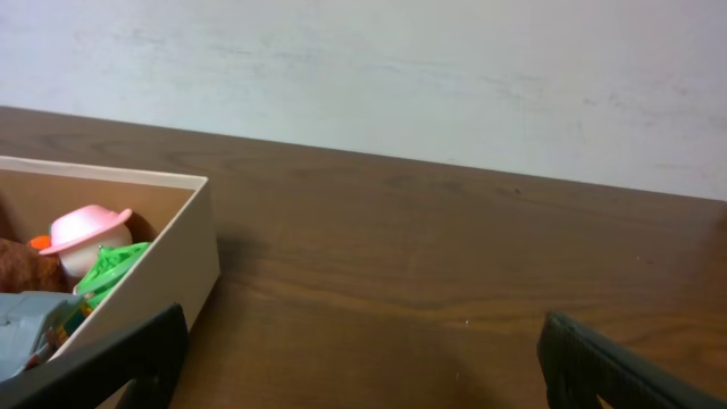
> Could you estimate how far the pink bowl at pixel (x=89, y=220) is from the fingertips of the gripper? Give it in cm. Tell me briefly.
About 27.1cm straight-line.
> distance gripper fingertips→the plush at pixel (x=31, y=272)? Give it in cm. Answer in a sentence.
It's 27.0cm.
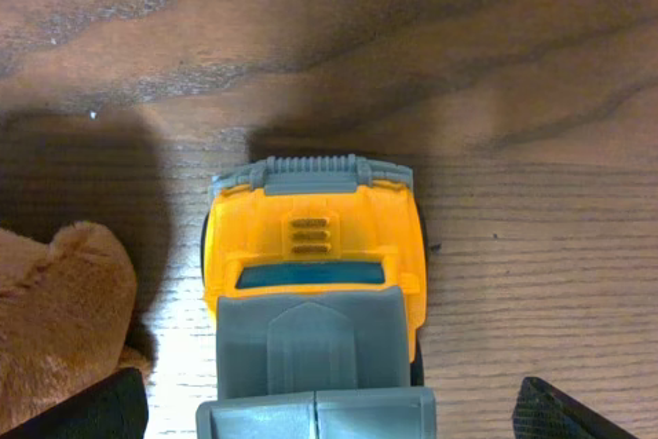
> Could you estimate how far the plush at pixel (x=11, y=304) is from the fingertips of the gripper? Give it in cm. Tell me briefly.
About 7.8cm straight-line.
